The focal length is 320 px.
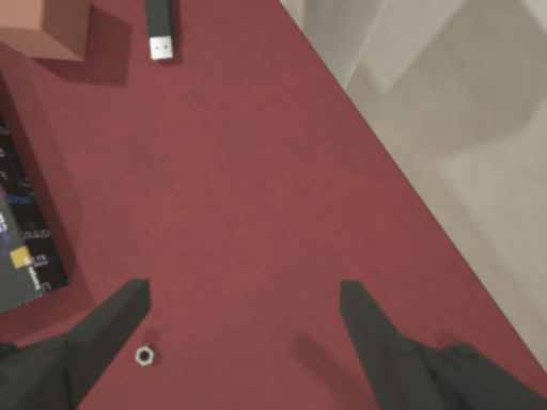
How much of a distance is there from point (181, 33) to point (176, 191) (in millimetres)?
96

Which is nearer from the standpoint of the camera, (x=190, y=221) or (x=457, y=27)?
(x=190, y=221)

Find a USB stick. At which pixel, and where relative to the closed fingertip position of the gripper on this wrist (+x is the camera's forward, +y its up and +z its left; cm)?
(160,29), offset (6.6, 13.7, 5.5)

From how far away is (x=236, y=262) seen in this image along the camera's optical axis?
0.635 feet

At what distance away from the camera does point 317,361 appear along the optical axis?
0.626ft

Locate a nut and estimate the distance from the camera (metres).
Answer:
[142,358], 0.193 metres

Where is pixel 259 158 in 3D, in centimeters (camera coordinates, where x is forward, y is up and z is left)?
(19.4, 2.8, 0.9)

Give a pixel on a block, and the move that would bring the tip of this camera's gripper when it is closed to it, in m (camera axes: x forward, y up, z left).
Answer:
[46, 28], offset (0.044, 0.125, 0.106)

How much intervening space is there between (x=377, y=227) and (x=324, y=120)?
71 mm

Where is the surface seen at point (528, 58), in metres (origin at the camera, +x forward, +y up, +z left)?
(0.356, 0.161, -0.280)

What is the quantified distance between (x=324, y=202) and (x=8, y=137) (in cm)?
19.5

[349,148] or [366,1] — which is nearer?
[349,148]

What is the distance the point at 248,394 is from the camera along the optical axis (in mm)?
192

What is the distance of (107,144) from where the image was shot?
19.8cm

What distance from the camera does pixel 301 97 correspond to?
0.19 meters

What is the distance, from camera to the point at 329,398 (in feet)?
0.62

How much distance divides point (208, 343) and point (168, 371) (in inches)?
1.18

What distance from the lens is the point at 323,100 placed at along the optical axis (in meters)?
0.19

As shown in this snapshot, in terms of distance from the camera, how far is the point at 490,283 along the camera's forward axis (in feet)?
2.67

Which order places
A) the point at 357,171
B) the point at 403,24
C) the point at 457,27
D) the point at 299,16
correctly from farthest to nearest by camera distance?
the point at 299,16 > the point at 403,24 > the point at 457,27 > the point at 357,171
